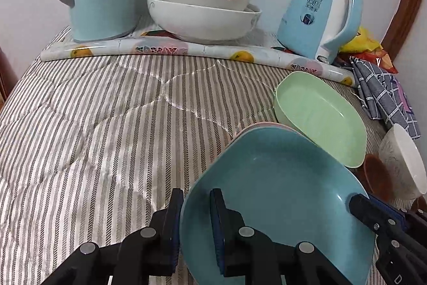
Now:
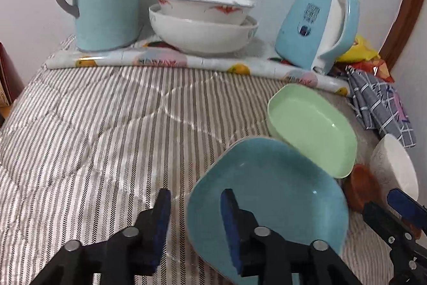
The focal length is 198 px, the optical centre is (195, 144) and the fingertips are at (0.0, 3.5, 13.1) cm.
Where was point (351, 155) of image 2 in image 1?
[361, 144]
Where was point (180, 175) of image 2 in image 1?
[184, 167]
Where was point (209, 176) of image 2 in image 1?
[217, 168]
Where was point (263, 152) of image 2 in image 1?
[274, 142]
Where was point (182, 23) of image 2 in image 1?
[182, 8]
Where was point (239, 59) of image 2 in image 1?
[242, 47]
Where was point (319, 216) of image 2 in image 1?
[334, 211]
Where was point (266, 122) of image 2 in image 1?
[274, 109]
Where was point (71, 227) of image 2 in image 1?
[64, 227]
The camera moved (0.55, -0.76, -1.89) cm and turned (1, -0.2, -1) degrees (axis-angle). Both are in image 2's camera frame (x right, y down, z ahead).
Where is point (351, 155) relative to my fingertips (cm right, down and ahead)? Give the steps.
In image 1: (361, 144)
Lens distortion: too large to triangulate
Depth by eye ≈ 21.2 cm
Right of the camera ≈ 21.5 cm
Down from the camera ≈ 1.5 cm
Offset = (right, down, depth) - fingertips = (21.5, 1.5, 21.2) - (0.0, 3.5, 13.1) = (21.5, -2.0, 8.1) cm
Between the fingers? no
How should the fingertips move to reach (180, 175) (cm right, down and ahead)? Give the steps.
In image 1: (184, 167)
Lens distortion: small
Corrected for the turn = (184, 167) rotated by (-1, 0.2, 1) degrees = (184, 170)
Disparity in y = 170 - 175 = -5 px, too small to triangulate
Depth by eye ≈ 19.4 cm
Right of the camera = (x - centre x) × depth / focal length = (180 - 195) × 19.4 / 198 = -1.5 cm
Down from the camera = (y - centre y) × depth / focal length = (175 - 144) × 19.4 / 198 = 3.0 cm
Offset = (right, down, depth) - fingertips = (-1.5, 3.0, 19.4) - (0.0, 3.5, 13.1) = (-1.5, -0.5, 6.3) cm
Between the fingers? no
